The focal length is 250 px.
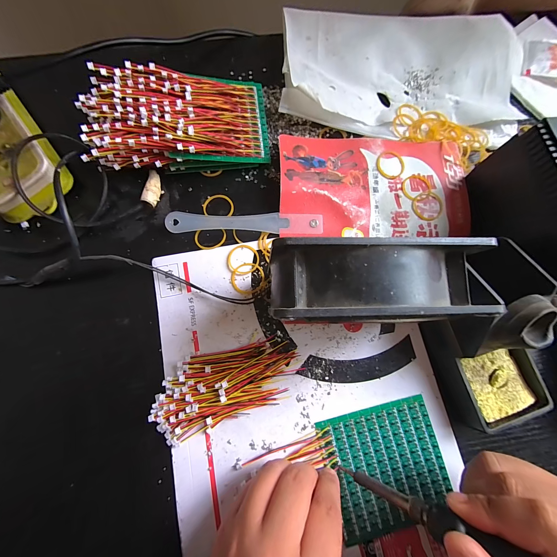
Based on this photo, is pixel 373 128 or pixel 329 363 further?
pixel 373 128

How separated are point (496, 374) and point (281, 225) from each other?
0.236m

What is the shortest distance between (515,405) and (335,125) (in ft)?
1.040

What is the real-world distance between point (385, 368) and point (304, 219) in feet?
0.533

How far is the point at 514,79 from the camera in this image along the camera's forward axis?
0.957ft

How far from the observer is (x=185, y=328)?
0.750 ft

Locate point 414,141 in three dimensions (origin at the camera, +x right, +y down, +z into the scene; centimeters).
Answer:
(15.1, -15.3, 27.3)

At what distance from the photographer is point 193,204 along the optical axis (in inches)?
10.04

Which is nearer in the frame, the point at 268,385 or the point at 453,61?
the point at 268,385

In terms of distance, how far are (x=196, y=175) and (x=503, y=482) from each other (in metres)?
0.342

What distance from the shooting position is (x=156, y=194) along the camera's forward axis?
0.247 m

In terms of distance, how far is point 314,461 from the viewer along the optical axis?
0.210m

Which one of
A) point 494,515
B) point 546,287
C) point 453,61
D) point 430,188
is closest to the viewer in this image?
point 494,515

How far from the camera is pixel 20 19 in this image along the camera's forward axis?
1.771 ft

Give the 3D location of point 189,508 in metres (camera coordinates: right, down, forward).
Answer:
(-0.072, 0.186, 0.198)

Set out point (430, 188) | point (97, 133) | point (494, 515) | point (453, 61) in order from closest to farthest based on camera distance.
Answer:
point (494, 515) → point (97, 133) → point (430, 188) → point (453, 61)

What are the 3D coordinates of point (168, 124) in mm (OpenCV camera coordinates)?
(-101, -142, 226)

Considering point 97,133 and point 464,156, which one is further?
point 464,156

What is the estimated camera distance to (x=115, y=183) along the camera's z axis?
254 mm

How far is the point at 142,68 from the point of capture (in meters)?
0.226

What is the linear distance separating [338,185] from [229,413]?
9.47 inches

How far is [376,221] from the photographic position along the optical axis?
0.840 feet

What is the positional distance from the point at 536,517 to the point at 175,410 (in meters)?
0.230
